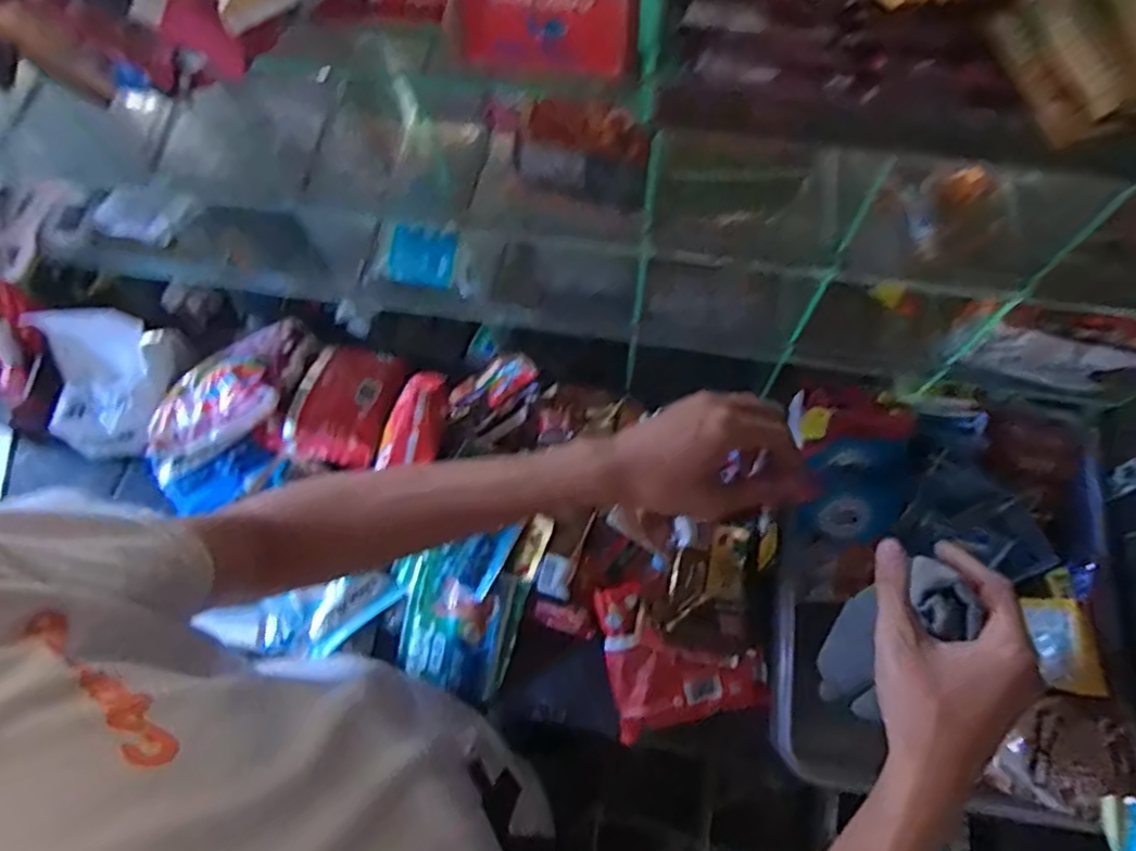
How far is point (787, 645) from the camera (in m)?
0.52
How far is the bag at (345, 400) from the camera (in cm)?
65.5
